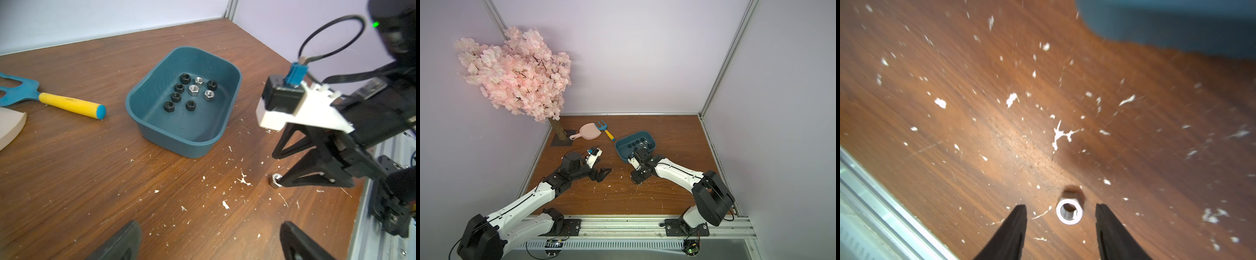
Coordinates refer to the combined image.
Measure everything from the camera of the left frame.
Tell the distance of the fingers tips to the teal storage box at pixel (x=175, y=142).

14.6 centimetres.

